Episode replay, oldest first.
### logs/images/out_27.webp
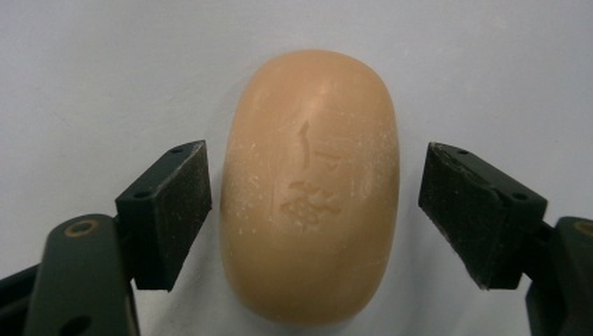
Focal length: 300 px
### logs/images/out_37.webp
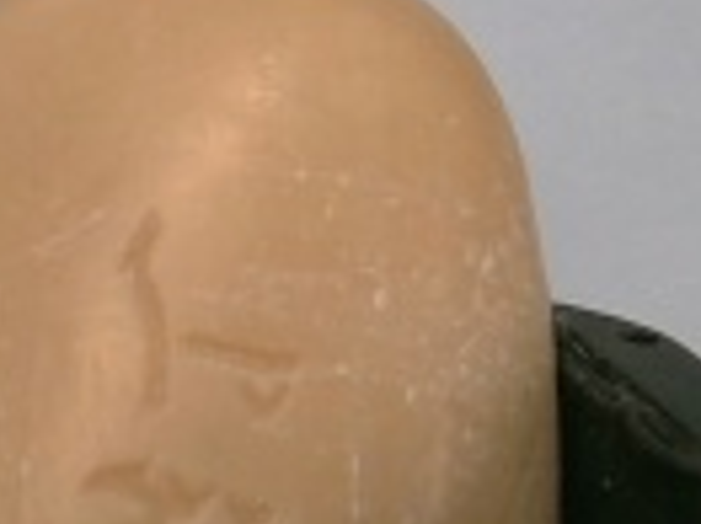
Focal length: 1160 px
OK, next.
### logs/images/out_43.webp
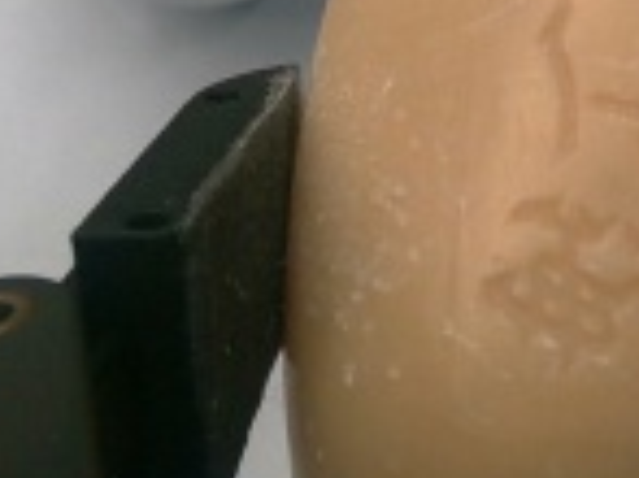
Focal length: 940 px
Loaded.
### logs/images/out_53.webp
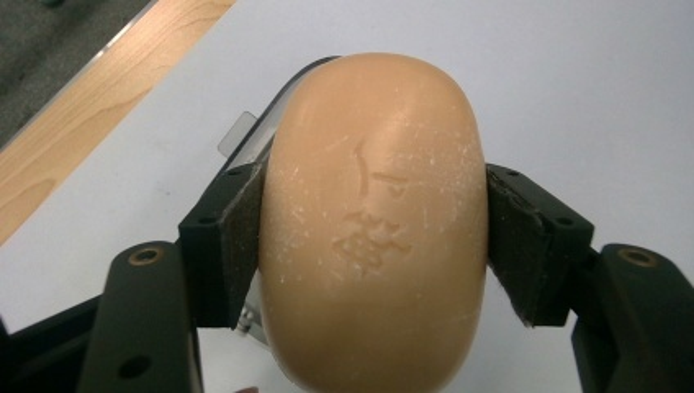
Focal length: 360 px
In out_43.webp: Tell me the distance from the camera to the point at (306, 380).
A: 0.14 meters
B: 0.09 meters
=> B
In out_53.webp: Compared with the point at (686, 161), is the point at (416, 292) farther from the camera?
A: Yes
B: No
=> B
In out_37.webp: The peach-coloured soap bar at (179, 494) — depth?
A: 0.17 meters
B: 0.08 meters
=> B
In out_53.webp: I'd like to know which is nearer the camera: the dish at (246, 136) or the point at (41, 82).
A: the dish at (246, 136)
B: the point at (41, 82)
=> A
